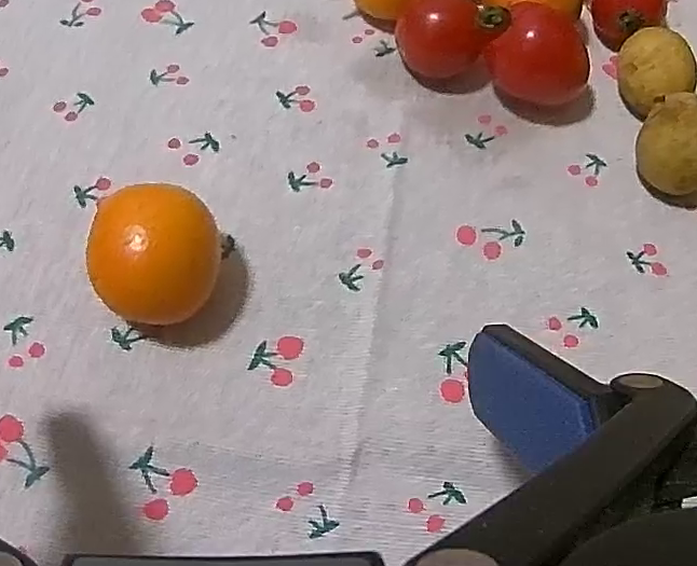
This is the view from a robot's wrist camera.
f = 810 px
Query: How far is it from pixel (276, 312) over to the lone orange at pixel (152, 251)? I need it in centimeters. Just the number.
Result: 4.0
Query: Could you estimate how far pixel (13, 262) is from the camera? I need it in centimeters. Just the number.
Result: 20.5
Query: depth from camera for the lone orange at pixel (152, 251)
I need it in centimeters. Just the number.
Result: 18.0
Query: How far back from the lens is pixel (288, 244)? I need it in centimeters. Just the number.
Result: 21.7
